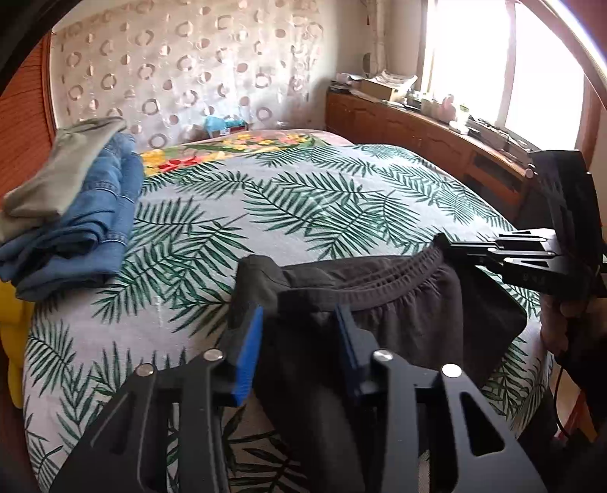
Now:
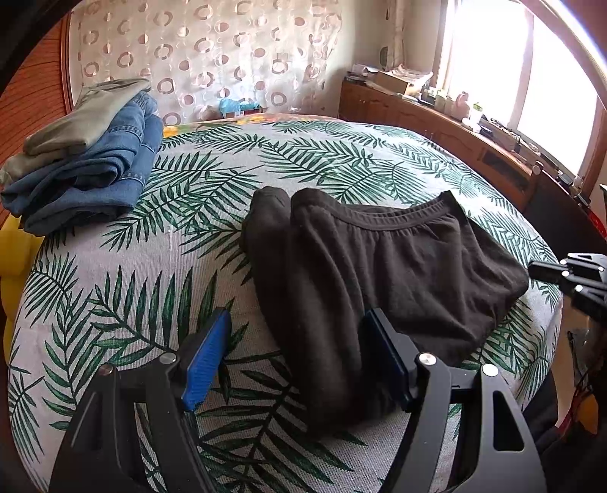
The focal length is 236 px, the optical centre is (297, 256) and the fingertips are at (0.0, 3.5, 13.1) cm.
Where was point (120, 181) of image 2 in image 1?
[101, 245]
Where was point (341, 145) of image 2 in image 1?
[328, 178]
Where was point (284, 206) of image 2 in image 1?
[271, 282]
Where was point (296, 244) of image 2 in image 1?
[287, 333]
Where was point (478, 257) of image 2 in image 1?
[477, 306]
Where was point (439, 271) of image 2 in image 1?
[437, 333]
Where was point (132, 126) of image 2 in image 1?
[107, 183]
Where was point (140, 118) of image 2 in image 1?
[115, 170]
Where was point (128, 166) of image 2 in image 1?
[107, 229]
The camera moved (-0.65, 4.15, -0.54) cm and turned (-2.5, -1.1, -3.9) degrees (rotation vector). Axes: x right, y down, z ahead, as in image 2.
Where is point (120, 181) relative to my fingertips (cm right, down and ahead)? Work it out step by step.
In image 1: (101, 245)
Lens distortion: too large to triangulate
Estimated depth ≈ 16.3 cm
Right of the camera ≈ -16.4 cm
Down from the camera ≈ -6.9 cm
From the fingertips = (right, down, depth) - fingertips = (-16.4, -6.9, 16.3) - (0.0, 3.5, 13.1) = (-16.4, -10.4, 3.2) cm
Between the fingers? no
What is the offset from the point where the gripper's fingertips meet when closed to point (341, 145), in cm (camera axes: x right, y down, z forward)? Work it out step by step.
In image 1: (328, 178)
Lens distortion: too large to triangulate
Estimated depth ≈ 30.1 cm
Right of the camera ≈ 6.1 cm
Down from the camera ≈ -15.5 cm
From the fingertips = (right, down, depth) - fingertips = (6.1, -15.5, 30.1) - (0.0, 3.5, 13.1) = (6.1, -19.0, 17.0) cm
Between the fingers? no
